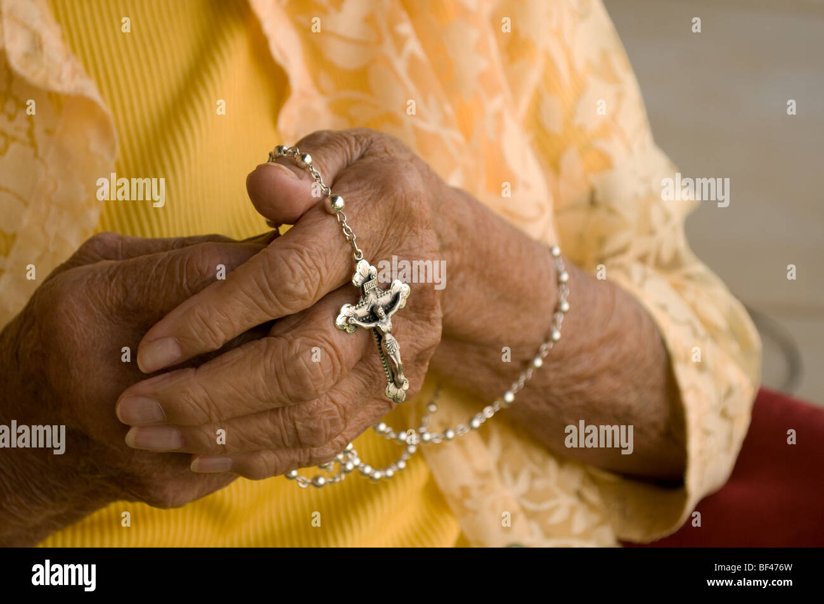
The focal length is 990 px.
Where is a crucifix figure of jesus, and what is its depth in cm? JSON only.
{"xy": [379, 322], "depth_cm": 30.1}
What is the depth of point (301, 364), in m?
0.288
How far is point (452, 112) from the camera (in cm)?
40.1
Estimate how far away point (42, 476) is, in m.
0.332
